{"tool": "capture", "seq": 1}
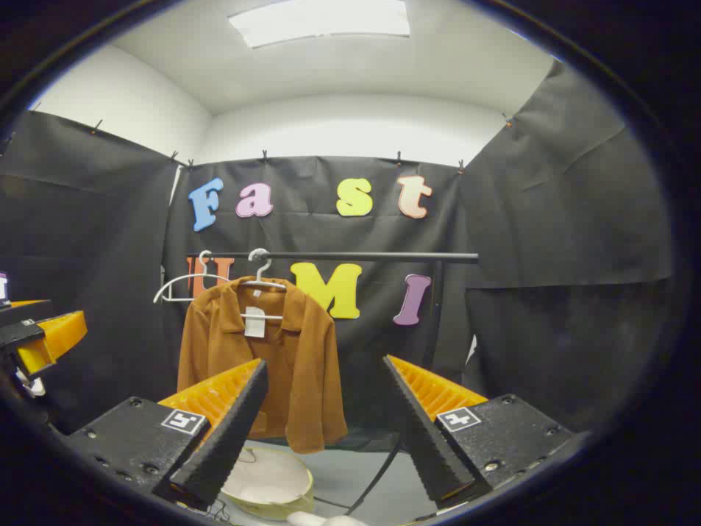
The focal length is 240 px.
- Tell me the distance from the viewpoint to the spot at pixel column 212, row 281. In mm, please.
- 1137 millimeters
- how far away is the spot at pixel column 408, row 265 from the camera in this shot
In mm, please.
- 1166 millimeters
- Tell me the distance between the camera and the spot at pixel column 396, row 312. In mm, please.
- 1142 millimeters
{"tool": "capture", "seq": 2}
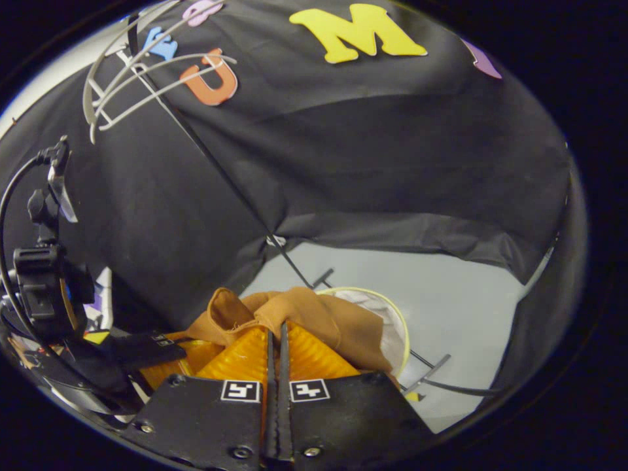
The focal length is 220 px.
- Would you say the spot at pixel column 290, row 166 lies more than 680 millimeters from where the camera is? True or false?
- True
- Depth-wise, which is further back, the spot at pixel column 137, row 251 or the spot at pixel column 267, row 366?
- The spot at pixel column 137, row 251
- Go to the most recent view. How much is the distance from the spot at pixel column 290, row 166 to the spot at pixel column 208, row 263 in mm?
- 809 millimeters
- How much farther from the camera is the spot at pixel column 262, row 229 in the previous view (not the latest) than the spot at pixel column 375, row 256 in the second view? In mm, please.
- 177 millimeters
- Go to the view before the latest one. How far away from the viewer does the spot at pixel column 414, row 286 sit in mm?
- 1146 millimeters
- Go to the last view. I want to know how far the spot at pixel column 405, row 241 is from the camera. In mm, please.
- 982 millimeters
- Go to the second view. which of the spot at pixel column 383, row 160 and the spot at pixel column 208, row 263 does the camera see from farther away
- The spot at pixel column 208, row 263
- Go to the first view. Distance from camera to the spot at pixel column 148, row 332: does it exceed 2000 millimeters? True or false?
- False
